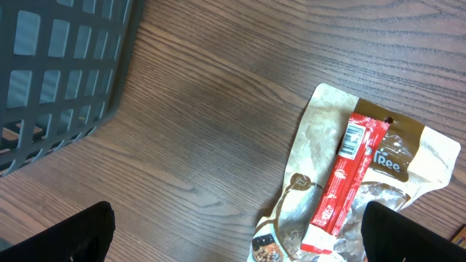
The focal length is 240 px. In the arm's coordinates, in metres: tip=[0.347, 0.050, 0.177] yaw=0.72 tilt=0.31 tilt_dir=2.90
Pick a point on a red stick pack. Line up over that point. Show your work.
Red stick pack: pixel (349, 175)
Where the gripper would land: (262, 129)
Offset right in the image ≈ 0.089 m
Offset up in the image ≈ -0.032 m
Image right, in the arm's axes = (cos(yaw), sin(yaw)) = (cos(0.72), sin(0.72)) = (0.752, 0.659)
Image up, in the arm's axes = (-sin(yaw), cos(yaw)) = (-0.659, 0.752)
Move = offset right × image right + offset up × image up = 0.089 × (0.752, 0.659) + (-0.032) × (-0.659, 0.752) = (0.088, 0.035) m
Goal = tip + move = (0.347, 0.050) + (0.088, 0.035) = (0.435, 0.085) m
Distance to move = √(0.088² + 0.035²) = 0.095 m
Already lined up (within 0.02 m)? 0.095 ≥ 0.02, so no
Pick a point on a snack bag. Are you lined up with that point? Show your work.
Snack bag: pixel (328, 145)
Where the gripper would land: (262, 129)
Offset right in the image ≈ 0.069 m
Offset up in the image ≈ -0.009 m
Image right, in the arm's axes = (cos(yaw), sin(yaw)) = (cos(0.72), sin(0.72)) = (0.752, 0.659)
Image up, in the arm's axes = (-sin(yaw), cos(yaw)) = (-0.659, 0.752)
Move = offset right × image right + offset up × image up = 0.069 × (0.752, 0.659) + (-0.009) × (-0.659, 0.752) = (0.058, 0.039) m
Goal = tip + move = (0.347, 0.050) + (0.058, 0.039) = (0.405, 0.089) m
Distance to move = √(0.058² + 0.039²) = 0.070 m
Lined up (within 0.02 m)? 0.070 ≥ 0.02, so no
